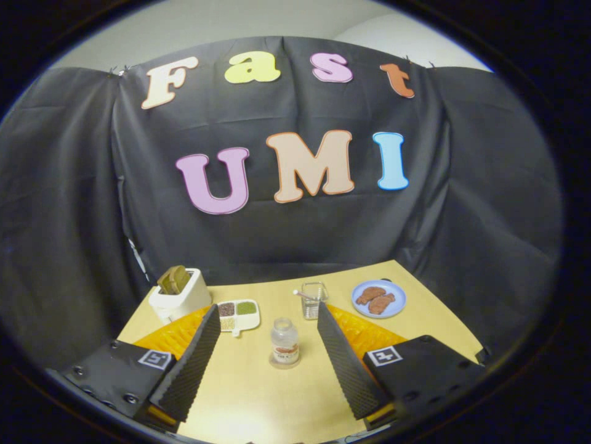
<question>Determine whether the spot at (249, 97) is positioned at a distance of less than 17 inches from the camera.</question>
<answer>no</answer>
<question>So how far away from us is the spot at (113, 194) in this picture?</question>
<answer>About 23.5 inches from the camera.</answer>
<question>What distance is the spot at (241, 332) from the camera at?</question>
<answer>Its depth is about 19.8 inches.</answer>
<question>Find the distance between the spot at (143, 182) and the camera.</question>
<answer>The camera is 26.4 inches from the spot at (143, 182).</answer>
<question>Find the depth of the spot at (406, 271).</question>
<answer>About 29.9 inches.</answer>
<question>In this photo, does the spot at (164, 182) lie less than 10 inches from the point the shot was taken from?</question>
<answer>no</answer>
